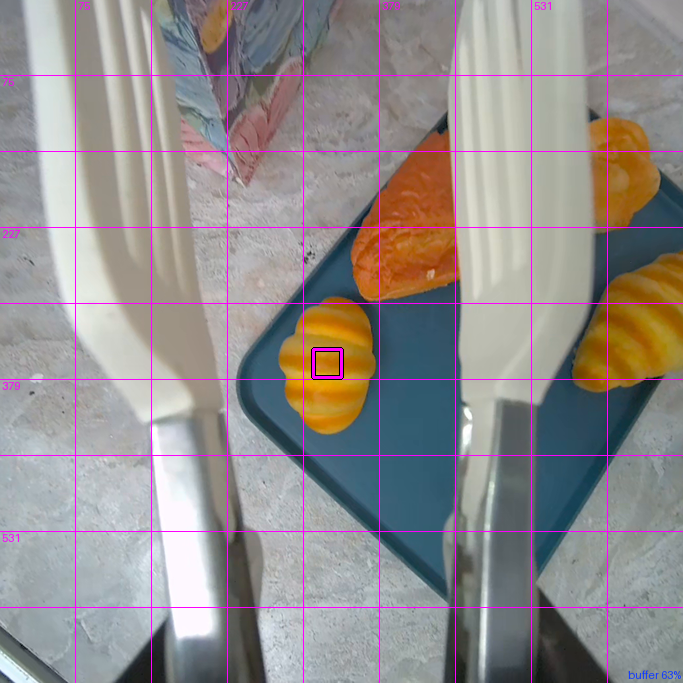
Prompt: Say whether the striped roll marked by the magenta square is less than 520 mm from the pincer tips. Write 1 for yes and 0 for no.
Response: 1

